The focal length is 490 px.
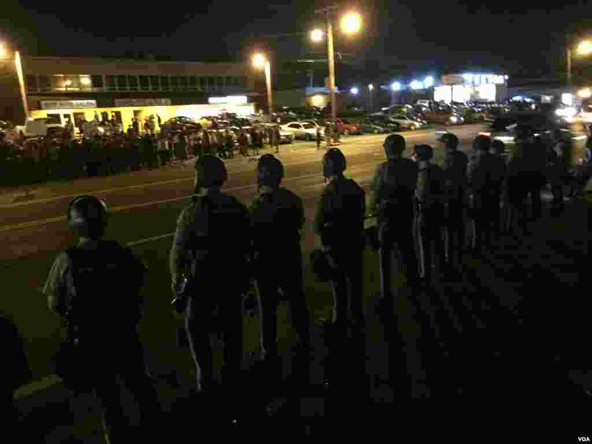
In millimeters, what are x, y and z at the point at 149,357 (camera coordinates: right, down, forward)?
(-1381, 1278, 4578)

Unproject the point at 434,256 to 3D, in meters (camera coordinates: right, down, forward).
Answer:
(1.86, 0.46, 6.53)

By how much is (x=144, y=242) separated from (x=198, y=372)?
18.2 feet

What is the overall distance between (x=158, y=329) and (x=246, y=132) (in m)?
21.5

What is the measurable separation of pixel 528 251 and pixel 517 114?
15.3 m

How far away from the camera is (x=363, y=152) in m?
23.5

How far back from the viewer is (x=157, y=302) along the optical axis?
604 cm

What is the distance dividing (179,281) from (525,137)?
6172mm

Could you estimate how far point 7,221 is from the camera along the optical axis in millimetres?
11758

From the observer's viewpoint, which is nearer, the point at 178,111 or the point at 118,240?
the point at 118,240

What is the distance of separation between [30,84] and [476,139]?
146 feet

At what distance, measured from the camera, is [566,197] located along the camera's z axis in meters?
10.8

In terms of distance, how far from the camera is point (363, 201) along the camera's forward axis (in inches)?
184

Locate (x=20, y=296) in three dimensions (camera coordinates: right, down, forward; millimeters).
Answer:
(-3664, 996, 6461)

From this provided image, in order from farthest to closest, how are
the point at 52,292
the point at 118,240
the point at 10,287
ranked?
the point at 118,240, the point at 10,287, the point at 52,292

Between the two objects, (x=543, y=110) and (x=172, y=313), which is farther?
(x=543, y=110)

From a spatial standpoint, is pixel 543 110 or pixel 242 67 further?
pixel 242 67

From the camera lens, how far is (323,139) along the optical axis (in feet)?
104

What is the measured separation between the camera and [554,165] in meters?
9.19

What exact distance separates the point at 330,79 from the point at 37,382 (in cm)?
2694

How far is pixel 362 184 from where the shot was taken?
1448cm

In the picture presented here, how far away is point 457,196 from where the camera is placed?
6535 millimetres

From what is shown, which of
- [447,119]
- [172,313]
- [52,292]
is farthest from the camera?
[447,119]
